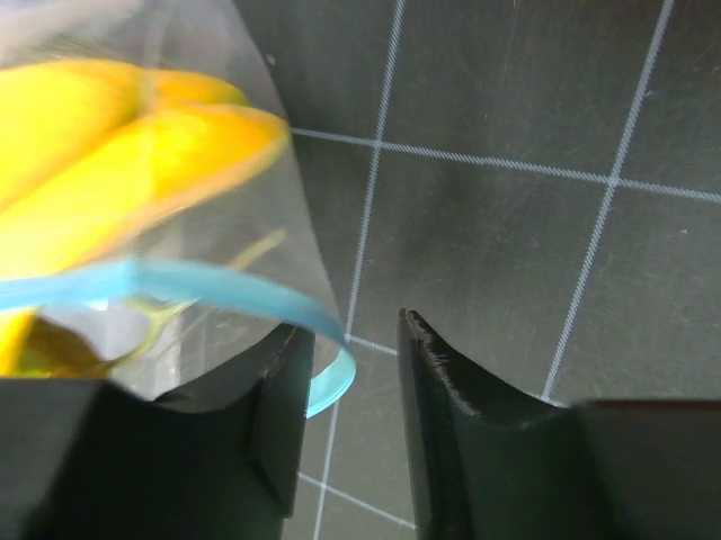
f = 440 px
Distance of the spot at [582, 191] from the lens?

Around 19.2 centimeters

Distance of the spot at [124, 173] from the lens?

Around 13.6 centimeters

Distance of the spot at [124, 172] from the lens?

Around 13.6 centimeters

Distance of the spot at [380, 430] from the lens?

Around 25.9 centimeters

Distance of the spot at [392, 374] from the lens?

Around 24.8 centimeters

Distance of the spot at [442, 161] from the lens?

Around 21.3 centimeters

